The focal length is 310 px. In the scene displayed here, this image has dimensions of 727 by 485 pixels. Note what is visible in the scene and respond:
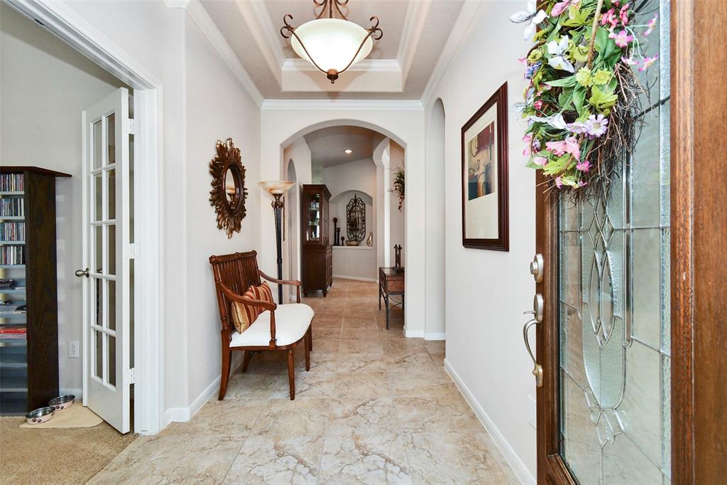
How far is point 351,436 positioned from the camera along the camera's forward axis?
1.88m

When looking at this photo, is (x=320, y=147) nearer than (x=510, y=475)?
No

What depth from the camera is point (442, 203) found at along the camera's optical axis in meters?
3.63

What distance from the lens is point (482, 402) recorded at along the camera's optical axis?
6.55 ft

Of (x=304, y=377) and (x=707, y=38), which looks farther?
(x=304, y=377)

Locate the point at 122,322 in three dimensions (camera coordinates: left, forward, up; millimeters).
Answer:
(1443, 1877, -478)

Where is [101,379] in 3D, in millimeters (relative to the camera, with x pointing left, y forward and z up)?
(1710, 2049, -893)

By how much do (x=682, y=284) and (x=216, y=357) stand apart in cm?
277

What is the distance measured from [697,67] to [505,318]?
1.43m

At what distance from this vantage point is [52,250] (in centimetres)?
221

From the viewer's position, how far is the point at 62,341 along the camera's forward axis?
7.62 feet

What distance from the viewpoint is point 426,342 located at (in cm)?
353

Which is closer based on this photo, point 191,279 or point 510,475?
point 510,475

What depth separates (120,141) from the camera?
1874 mm

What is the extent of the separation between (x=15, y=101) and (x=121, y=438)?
2.42 m

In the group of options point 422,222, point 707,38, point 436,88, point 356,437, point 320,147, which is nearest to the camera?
point 707,38

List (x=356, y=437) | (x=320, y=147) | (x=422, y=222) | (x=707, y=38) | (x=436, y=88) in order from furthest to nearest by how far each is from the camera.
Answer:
(x=320, y=147) → (x=422, y=222) → (x=436, y=88) → (x=356, y=437) → (x=707, y=38)

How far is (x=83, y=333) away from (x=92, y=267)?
460 mm

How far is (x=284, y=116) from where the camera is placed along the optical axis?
11.8ft

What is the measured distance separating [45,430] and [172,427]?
2.51 feet

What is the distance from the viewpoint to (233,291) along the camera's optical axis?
2.53 m

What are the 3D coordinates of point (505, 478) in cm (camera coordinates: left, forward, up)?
(-70, 155, -117)

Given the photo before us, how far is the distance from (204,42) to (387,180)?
4.80m
